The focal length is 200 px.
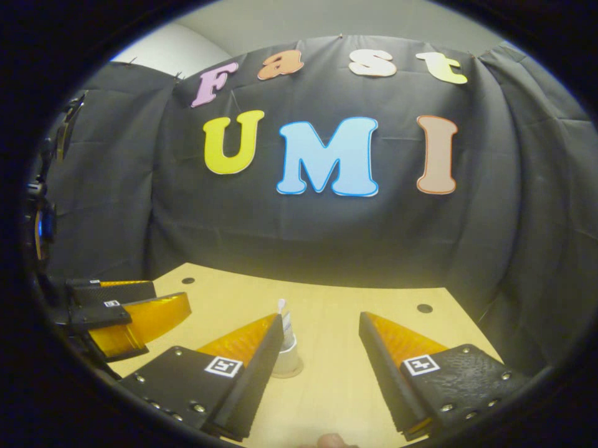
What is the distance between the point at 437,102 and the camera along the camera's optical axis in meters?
0.453

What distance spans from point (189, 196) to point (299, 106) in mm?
645

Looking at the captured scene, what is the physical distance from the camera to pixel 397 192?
21.68 inches

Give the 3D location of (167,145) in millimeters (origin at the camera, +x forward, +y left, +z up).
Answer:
(826, 724, 479)

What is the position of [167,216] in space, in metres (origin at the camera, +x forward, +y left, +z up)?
(0.868, 0.679, 0.050)

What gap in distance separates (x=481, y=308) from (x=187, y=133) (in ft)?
5.208

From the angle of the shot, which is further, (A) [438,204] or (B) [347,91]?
(B) [347,91]

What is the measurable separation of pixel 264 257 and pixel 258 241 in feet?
0.245

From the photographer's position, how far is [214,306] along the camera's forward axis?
51.1 cm

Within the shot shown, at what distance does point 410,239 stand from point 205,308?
0.682 m

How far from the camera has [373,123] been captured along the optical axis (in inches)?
21.68

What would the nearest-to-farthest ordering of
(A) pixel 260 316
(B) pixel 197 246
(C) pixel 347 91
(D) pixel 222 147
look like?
1. (A) pixel 260 316
2. (C) pixel 347 91
3. (D) pixel 222 147
4. (B) pixel 197 246

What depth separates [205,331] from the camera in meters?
0.393

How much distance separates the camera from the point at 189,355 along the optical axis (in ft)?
0.216

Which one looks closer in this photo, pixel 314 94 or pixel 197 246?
pixel 314 94

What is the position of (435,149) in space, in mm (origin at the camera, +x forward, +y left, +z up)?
(479, -420, 277)

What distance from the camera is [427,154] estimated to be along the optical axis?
49.3 centimetres

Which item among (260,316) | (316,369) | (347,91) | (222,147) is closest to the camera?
(316,369)

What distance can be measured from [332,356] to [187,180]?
0.943 metres

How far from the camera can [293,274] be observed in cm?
73.6

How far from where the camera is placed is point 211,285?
638mm

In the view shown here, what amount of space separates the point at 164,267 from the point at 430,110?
1.478 meters

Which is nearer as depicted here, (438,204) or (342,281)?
(438,204)
